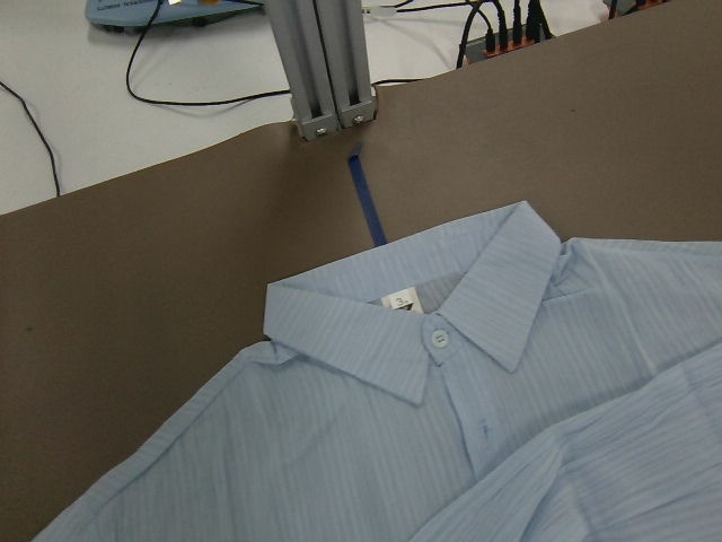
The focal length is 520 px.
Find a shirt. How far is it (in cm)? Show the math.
Location: (346, 426)
Endpoints: (304, 273), (450, 503)
Size in the image = sqrt((450 - 304)^2 + (503 - 273)^2) = 272 px
Physical size ≈ 18.6 cm
Depth = focal length * physical size / size in the image = 520 * 18.6 / 272 = 35.6 cm
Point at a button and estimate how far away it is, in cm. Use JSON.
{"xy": [440, 338], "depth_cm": 36.3}
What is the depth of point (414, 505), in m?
0.32
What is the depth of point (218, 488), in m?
0.34
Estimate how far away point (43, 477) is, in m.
0.35
